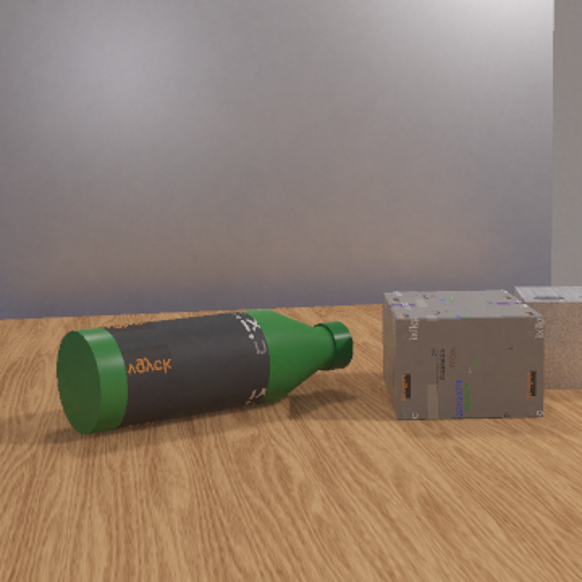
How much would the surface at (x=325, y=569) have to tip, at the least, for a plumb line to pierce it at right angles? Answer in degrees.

0°

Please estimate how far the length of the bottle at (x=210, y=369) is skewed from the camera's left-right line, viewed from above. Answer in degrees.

35°

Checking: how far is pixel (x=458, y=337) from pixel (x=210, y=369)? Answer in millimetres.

136mm

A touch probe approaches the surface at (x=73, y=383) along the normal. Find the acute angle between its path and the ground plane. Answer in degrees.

0°

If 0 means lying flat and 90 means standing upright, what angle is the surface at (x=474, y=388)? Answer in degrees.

90°

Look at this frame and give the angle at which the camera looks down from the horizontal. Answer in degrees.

7°

